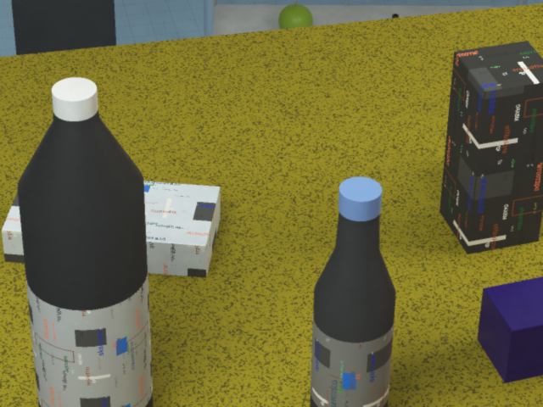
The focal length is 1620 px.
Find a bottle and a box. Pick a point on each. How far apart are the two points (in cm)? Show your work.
Bottle: pixel (86, 260), depth ≈ 111.6 cm
Box: pixel (495, 147), depth ≈ 138.9 cm
Offset across the image ≈ 33.1 cm
Depth offset = 138.9 - 111.6 = 27.3 cm
Total distance = √(offset across the image² + depth offset²) = √(33.1² + 27.3²) = 42.9 cm
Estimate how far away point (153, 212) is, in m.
1.44
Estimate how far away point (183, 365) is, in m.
1.33
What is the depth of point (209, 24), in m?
3.15
